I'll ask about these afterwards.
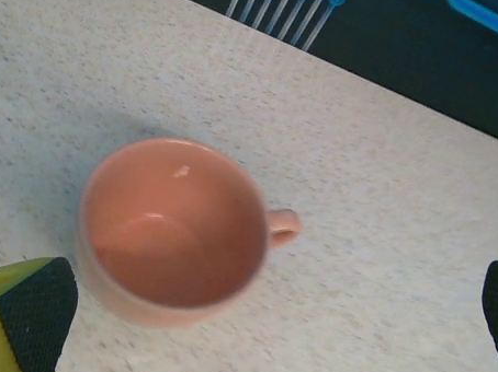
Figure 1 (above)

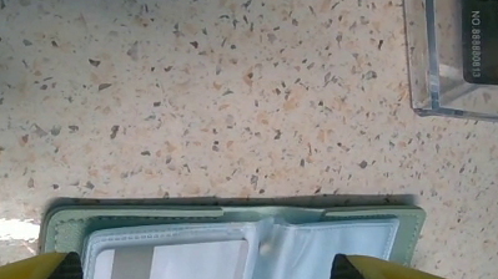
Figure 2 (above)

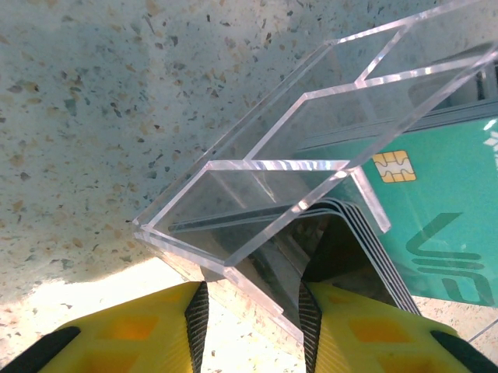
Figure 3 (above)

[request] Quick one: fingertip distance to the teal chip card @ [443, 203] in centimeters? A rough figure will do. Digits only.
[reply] 6
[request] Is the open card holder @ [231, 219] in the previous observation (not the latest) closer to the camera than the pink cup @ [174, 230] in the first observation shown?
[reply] yep
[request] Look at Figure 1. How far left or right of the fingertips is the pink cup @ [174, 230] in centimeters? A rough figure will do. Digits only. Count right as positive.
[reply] -8
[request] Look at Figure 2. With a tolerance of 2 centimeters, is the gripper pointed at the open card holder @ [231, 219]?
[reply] nope
